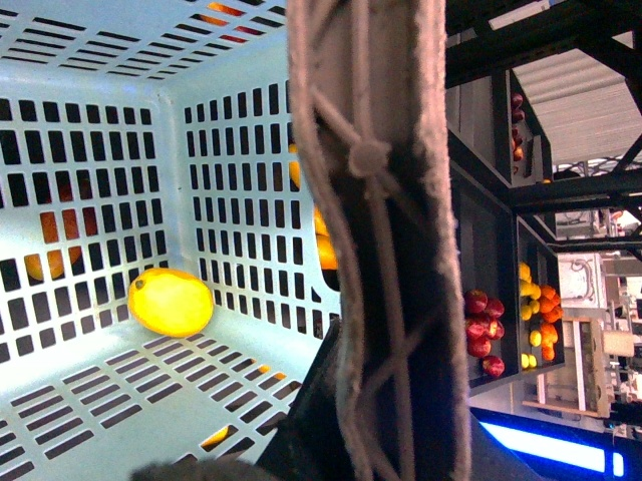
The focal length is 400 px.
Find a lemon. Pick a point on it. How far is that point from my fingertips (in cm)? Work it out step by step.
Where the fingertips would meet: pixel (361, 318), depth ~ 10.2 cm
Lemon: pixel (172, 302), depth ~ 31.6 cm
Forward = object depth - fingertip depth = 31.6 - 10.2 = 21.4 cm
Right of the fingertips ~ -12.8 cm
Down from the fingertips ~ 2.6 cm
Total distance = sqrt(forward**2 + right**2 + down**2) = sqrt(21.4**2 + (-12.8)**2 + 2.6**2) = 25.1 cm
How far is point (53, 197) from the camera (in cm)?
27.3
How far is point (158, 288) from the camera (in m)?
0.313
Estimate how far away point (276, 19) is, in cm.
22.1
